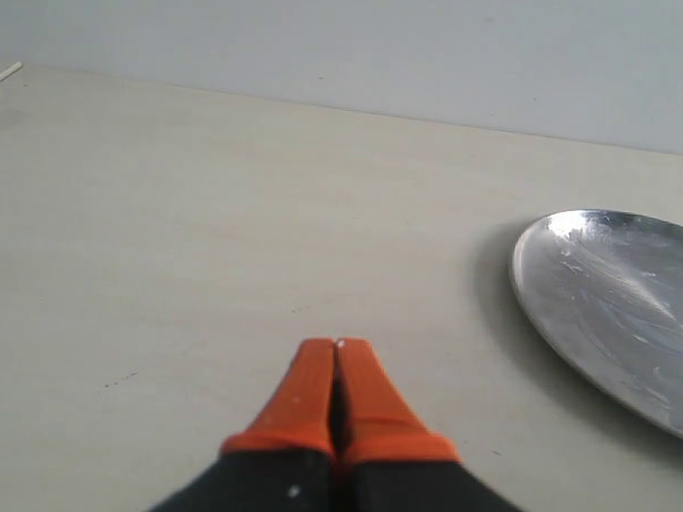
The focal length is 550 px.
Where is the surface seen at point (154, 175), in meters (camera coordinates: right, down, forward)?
(-0.162, -0.070, 0.477)

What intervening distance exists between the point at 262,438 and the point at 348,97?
23.67 inches

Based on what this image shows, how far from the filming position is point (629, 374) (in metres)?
0.368

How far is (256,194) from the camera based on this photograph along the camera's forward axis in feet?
1.563

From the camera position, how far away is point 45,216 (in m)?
0.413

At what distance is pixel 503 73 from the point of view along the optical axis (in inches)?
24.40

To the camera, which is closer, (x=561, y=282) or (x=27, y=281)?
(x=27, y=281)

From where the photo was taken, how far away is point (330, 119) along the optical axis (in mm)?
620

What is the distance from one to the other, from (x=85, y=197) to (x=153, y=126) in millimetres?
140

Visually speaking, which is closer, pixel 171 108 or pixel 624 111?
pixel 171 108

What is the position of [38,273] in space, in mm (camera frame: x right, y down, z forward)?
(-199, 11, 366)

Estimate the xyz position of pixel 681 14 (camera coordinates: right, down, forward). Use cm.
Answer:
(35.4, -25.2, 57.6)

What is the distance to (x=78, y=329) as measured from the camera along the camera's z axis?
33.3 centimetres

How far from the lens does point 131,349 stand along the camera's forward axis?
32.7 cm

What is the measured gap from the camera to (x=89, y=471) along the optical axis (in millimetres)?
268

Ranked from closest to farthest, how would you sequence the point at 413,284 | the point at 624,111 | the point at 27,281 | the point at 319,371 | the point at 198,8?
the point at 319,371 < the point at 27,281 < the point at 413,284 < the point at 198,8 < the point at 624,111

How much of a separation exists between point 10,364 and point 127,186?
0.190 m

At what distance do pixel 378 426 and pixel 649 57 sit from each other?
0.664m

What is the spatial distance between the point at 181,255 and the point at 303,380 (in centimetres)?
32.3

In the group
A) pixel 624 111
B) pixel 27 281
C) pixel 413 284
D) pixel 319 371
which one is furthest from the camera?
pixel 624 111

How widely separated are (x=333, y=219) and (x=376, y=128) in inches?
7.78

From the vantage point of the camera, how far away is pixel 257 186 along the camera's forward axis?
0.488 metres

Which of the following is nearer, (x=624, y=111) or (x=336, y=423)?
(x=336, y=423)
